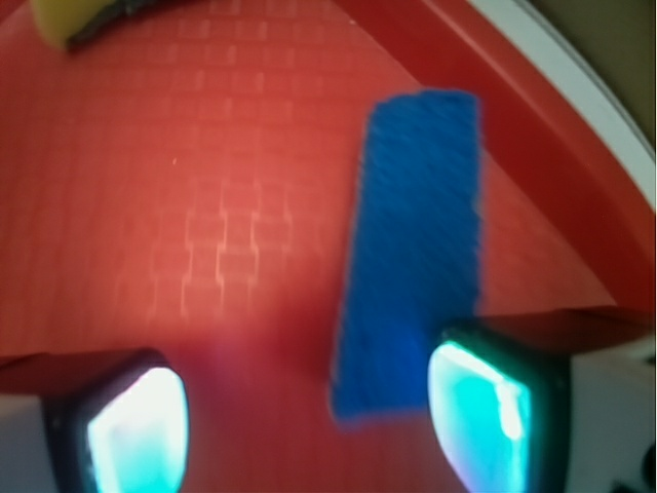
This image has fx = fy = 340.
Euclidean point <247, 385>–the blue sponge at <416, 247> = 6.7 cm
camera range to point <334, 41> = 12.0 cm
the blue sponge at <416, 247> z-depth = 10.3 cm
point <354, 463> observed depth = 10.3 cm
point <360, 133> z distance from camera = 11.6 cm
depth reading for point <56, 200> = 10.7 cm
